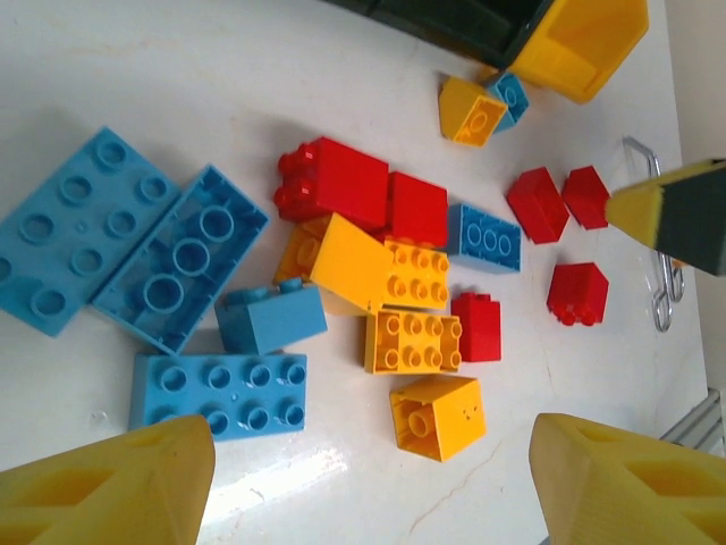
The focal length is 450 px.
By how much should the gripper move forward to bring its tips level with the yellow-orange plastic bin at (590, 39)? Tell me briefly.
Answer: Looks like 33.5 cm.
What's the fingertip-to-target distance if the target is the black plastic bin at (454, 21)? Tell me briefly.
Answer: I'd put it at 24.3 cm.
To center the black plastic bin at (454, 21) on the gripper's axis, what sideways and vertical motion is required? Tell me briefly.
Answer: The gripper should go 4.8 cm right and 9.1 cm up.
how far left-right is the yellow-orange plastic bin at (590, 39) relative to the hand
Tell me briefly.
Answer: About 17.9 cm right.
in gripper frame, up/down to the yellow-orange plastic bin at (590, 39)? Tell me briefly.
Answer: Just 8.7 cm up.
